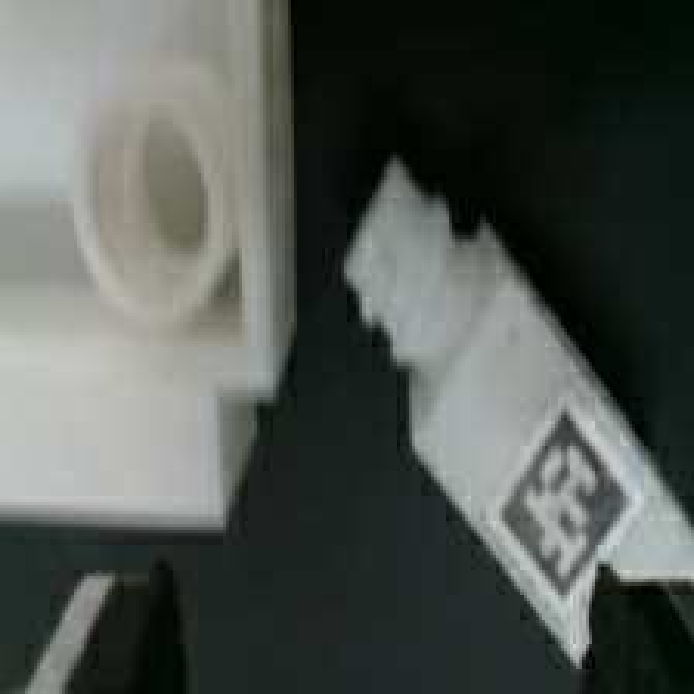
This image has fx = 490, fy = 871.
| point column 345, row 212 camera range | 145 mm |
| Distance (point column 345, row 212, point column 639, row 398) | 95 mm |
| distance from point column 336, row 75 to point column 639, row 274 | 94 mm |
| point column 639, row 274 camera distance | 143 mm |
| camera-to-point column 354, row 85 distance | 138 mm |
